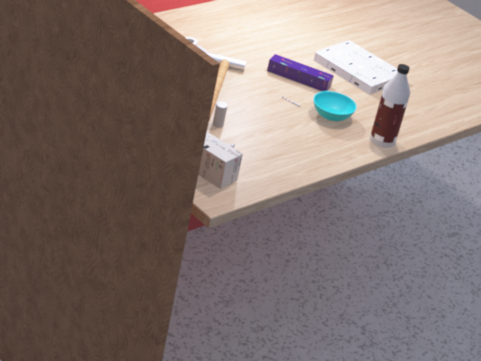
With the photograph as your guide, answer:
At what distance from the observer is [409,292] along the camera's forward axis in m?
4.137

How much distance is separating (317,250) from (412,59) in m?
0.928

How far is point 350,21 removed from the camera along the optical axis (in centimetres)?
371.2

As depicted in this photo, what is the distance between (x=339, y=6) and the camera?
3787 millimetres

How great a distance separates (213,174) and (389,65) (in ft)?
2.770

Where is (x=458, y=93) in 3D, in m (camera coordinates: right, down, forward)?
(0.617, -0.245, 3.450)

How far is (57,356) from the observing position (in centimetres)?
325.2

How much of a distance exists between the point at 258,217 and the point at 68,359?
129.0cm

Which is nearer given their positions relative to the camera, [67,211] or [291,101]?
[67,211]

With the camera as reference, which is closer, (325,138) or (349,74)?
(325,138)

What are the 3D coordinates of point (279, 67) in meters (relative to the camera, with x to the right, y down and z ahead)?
(0.108, -0.309, 3.332)

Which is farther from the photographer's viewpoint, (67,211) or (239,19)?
(239,19)

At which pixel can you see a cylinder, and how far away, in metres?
(219, 114), 3.040 metres

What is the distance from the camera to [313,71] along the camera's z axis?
10.904 feet

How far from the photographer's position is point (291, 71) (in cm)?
332.2

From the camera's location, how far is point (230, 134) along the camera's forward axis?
3044 millimetres

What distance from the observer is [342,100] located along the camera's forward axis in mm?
3240

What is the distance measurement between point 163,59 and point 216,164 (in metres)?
0.353
